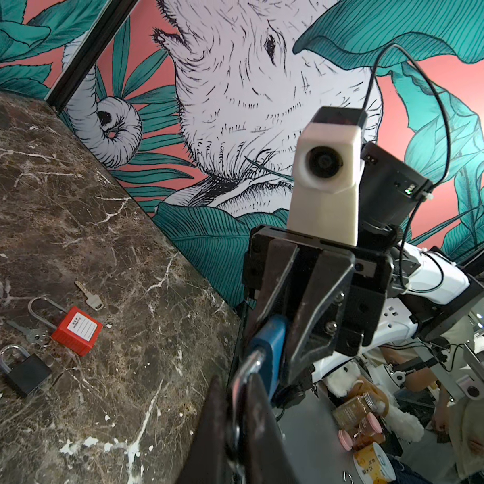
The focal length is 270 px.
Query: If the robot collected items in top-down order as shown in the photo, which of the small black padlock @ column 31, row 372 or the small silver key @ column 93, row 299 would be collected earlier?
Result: the small silver key
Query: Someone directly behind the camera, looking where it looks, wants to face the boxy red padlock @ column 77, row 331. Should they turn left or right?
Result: left
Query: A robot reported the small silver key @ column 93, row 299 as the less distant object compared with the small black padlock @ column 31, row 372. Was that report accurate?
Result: no
